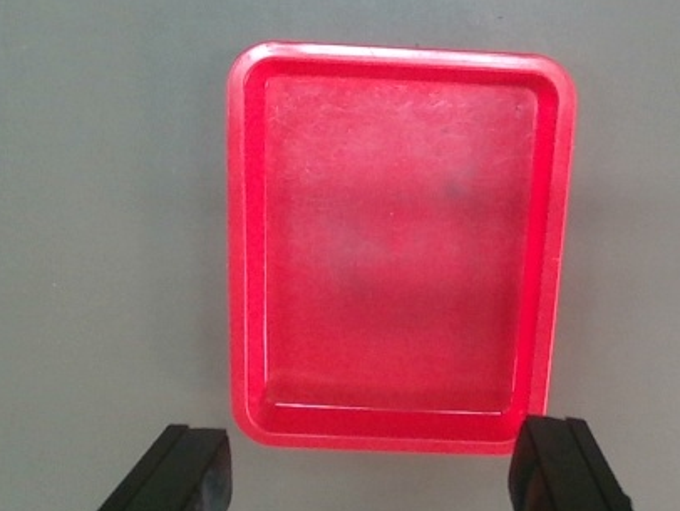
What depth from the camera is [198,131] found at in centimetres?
54.1

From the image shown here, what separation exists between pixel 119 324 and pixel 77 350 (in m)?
0.047

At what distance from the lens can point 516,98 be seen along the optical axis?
502mm

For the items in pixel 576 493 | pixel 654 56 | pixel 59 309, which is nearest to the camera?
pixel 576 493

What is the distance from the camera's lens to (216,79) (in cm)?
52.9

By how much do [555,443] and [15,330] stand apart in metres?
0.549

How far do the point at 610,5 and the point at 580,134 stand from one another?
0.337ft

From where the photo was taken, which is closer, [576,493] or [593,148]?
[576,493]

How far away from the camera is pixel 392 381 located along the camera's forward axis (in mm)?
576

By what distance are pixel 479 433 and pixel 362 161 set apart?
10.10 inches

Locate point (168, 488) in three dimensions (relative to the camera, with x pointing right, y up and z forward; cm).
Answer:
(-4.0, -5.6, 16.3)

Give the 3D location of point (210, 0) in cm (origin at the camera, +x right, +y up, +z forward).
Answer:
(-10.1, 20.0, 51.4)

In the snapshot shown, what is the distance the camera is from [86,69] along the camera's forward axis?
1.767 feet

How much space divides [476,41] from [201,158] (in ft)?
0.795

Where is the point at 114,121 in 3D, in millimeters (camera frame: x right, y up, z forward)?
(-181, 110, 547)

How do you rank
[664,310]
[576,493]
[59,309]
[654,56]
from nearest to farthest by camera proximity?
[576,493], [654,56], [664,310], [59,309]

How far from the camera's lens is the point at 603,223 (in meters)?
0.522

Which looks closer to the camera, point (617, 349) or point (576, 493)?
point (576, 493)

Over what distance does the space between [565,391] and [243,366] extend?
0.922ft

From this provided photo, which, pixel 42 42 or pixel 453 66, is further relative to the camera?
pixel 42 42

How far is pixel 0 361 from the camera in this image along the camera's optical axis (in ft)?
2.007

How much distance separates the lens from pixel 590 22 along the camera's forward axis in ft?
1.587

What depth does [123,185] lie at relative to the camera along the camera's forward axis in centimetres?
56.0
